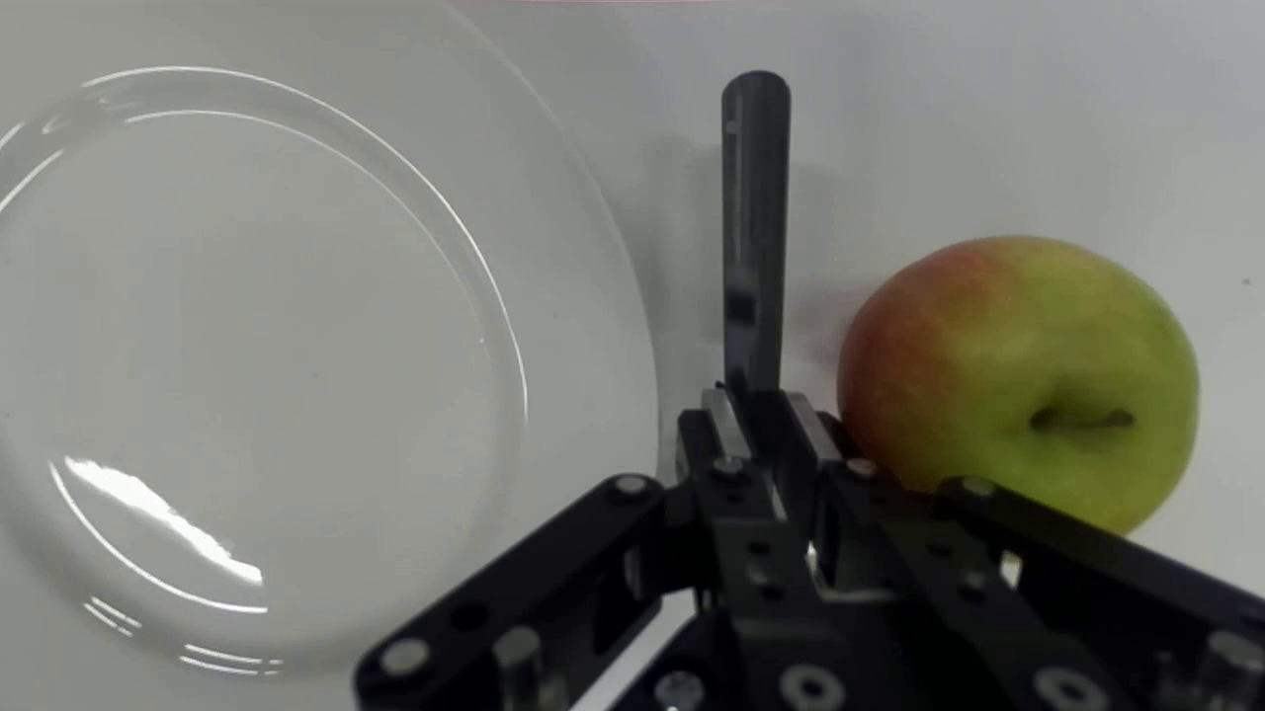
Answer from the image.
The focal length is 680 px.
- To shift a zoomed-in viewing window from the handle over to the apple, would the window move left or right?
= right
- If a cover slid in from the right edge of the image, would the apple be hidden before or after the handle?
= before
